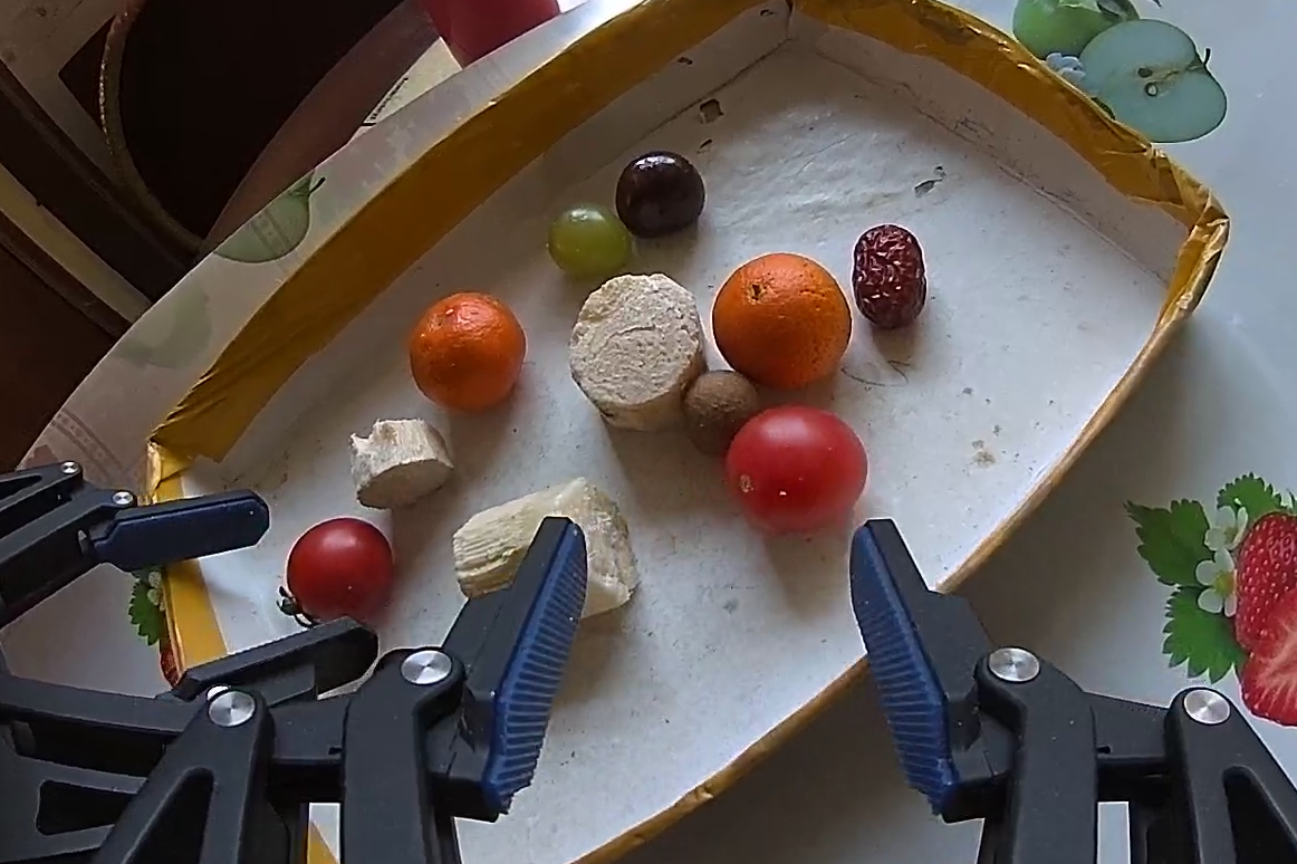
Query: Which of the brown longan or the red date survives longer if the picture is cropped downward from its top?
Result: the brown longan
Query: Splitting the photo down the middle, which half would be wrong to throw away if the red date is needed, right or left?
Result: right
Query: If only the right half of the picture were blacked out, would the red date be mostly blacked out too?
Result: yes
